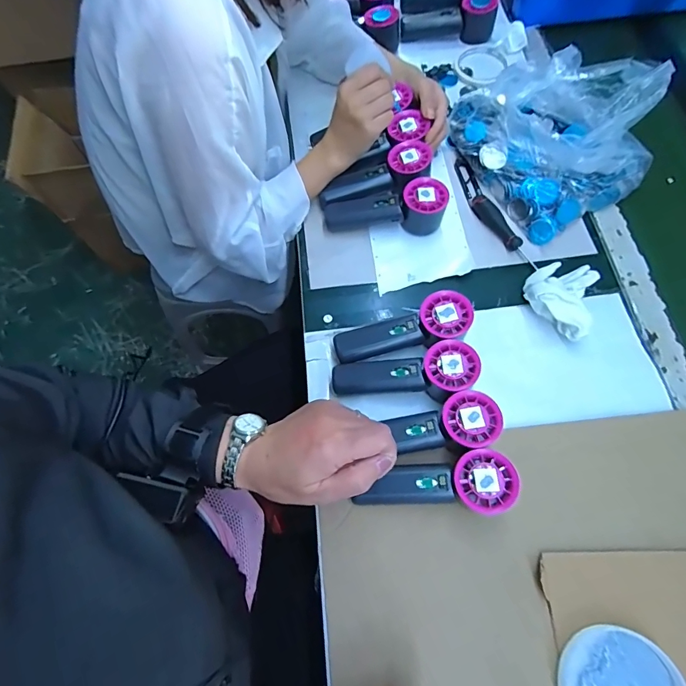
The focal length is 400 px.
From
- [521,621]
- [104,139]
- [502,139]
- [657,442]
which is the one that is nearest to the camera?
[521,621]

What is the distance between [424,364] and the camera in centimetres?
43.4

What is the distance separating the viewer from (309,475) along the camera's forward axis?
0.315 meters

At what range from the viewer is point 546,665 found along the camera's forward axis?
37.4cm

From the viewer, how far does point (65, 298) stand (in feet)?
4.413

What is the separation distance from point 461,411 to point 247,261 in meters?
0.350

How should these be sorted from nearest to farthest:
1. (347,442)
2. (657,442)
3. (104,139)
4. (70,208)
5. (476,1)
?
(347,442) → (657,442) → (104,139) → (476,1) → (70,208)

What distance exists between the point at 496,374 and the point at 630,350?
0.160 meters

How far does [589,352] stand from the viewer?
478 millimetres

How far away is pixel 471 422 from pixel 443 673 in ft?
0.883

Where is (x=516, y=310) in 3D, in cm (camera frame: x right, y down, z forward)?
(21.5, -4.0, 50.3)

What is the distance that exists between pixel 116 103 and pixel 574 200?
1.876 feet

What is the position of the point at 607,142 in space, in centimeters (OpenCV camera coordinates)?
(33.9, -25.7, 52.1)

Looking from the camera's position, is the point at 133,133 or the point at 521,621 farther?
the point at 133,133

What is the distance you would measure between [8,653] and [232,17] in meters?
0.506

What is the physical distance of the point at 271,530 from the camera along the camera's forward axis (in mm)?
622

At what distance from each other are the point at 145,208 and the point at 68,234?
109.9 centimetres

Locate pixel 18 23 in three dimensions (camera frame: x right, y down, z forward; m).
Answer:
(-1.013, -0.998, 1.224)

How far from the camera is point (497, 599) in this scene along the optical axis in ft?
1.322

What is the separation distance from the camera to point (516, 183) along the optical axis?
0.543 meters

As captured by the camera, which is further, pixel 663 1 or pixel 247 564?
pixel 663 1

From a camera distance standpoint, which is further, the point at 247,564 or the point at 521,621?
the point at 247,564

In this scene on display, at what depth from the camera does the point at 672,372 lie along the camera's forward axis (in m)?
0.472
